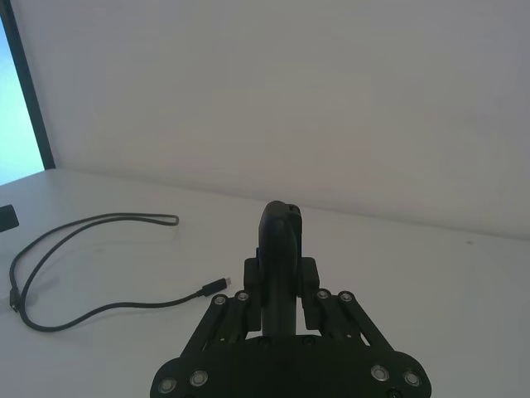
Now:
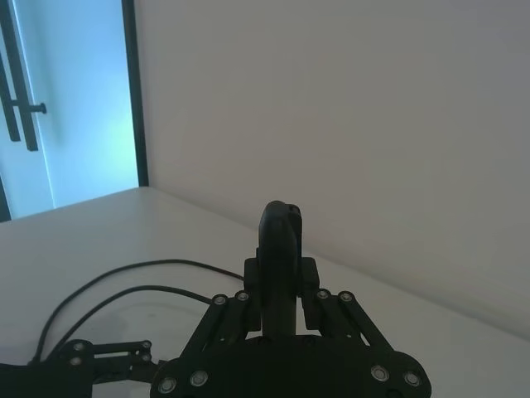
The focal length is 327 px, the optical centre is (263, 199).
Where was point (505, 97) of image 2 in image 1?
[323, 63]
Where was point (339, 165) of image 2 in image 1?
[226, 122]
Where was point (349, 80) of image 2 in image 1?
[223, 55]
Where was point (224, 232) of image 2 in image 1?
[141, 190]
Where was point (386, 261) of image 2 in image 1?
[270, 189]
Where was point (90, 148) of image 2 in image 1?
out of view
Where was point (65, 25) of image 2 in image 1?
out of view
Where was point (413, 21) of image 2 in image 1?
[261, 10]
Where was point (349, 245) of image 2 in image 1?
[243, 183]
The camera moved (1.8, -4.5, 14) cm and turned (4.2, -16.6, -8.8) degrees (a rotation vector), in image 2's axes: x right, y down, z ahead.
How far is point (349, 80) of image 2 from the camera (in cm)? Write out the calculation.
Match in image 1: (223, 55)
Lens distortion: small
Without the rotation = (223, 55) rotated by (-4.2, 16.6, 8.8) degrees = (338, 84)
Disparity in x = 338 - 349 = -11 px
Pixels from centre = 338 - 263 = 75 px
Depth = (focal length * move right - pixels from centre * move ahead) / disparity = (327 * 1.8 - 75 * 14) / (-11) = (588.6 - 1050) / (-11) = -461.4 / (-11) = 41.9 cm
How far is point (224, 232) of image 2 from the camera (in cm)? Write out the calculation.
Match in image 1: (141, 190)
Lens distortion: small
Without the rotation = (141, 190) rotated by (-4.2, 16.6, 8.8) degrees = (241, 203)
Disparity in y = 203 - 232 = -29 px
Pixels from centre = 203 - 199 = 4 px
Depth = (focal length * move down - pixels from centre * move ahead) / disparity = (327 * (-4.5) - 4 * 14) / (-29) = (-1471.5 - 56) / (-29) = -1527.5 / (-29) = 52.7 cm
